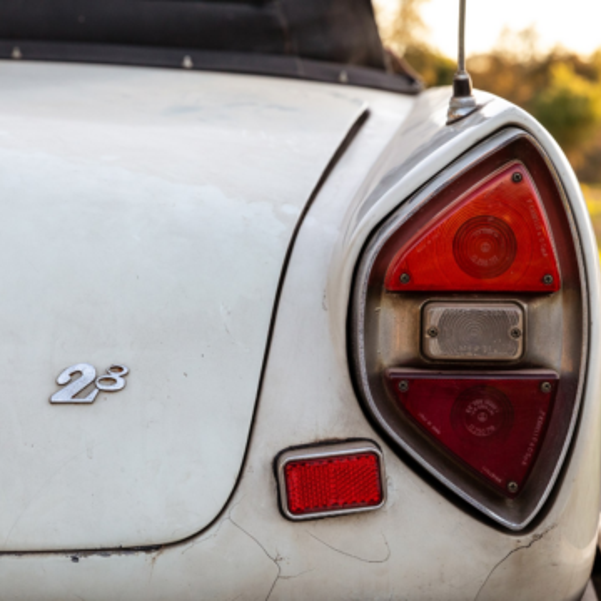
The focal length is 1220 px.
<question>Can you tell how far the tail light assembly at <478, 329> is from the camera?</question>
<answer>100.5 cm</answer>
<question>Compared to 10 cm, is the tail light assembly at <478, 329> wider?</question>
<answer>Yes</answer>
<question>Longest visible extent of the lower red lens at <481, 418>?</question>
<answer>13.8 cm</answer>
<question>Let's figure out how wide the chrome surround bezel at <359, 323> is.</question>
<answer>19.5 cm</answer>
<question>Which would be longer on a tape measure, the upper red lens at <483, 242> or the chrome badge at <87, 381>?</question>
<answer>The upper red lens</answer>
